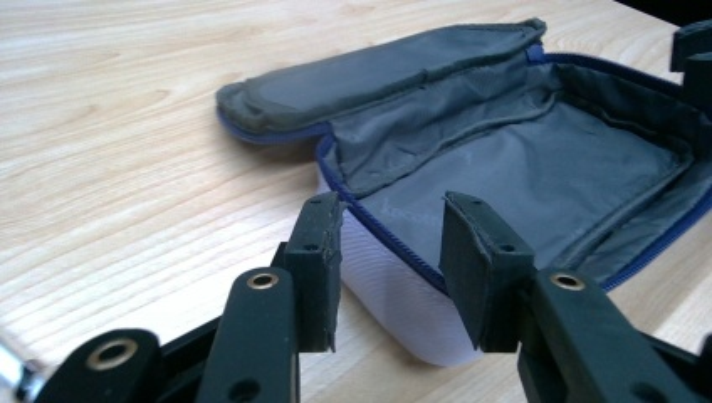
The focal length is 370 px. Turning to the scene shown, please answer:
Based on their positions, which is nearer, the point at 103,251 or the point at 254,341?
the point at 254,341

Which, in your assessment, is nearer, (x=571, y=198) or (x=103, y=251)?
(x=103, y=251)

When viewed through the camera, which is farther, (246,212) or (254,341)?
(246,212)

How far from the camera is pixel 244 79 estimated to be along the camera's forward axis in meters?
0.258

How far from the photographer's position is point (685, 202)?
6.52 inches

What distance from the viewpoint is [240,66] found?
0.886 ft

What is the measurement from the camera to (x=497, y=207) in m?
0.184

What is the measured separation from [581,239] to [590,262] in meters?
0.023

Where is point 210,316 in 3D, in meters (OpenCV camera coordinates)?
(-0.058, 0.046, 0.146)

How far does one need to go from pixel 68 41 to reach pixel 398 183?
276 millimetres

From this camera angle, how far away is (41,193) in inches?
7.00

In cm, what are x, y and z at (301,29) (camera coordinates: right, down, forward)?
(-4.8, -15.1, 31.8)

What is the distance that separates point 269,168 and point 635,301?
192 millimetres

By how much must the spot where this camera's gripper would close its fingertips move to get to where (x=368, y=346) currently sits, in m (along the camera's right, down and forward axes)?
(-0.005, 0.050, 0.030)

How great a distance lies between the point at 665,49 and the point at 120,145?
479 millimetres

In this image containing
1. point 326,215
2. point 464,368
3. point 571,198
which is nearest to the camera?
point 326,215

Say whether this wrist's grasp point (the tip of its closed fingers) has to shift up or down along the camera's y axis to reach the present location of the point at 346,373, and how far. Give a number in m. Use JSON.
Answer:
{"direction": "down", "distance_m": 0.057}

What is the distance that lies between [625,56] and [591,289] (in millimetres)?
377

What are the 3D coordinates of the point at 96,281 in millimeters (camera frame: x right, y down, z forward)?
(-109, 33, 151)

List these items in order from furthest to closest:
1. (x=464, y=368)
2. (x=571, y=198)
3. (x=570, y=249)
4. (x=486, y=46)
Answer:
1. (x=486, y=46)
2. (x=571, y=198)
3. (x=570, y=249)
4. (x=464, y=368)

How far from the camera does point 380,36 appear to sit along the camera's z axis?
1.057 ft

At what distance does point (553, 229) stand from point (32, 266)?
234 millimetres

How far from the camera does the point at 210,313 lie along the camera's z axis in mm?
147

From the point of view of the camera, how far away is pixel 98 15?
30.3 centimetres

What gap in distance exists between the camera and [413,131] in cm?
20.8

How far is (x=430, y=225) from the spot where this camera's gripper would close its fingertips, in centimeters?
6.7

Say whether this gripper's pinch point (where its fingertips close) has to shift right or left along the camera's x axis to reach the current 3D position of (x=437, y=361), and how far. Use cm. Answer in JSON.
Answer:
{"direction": "right", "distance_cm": 2.0}
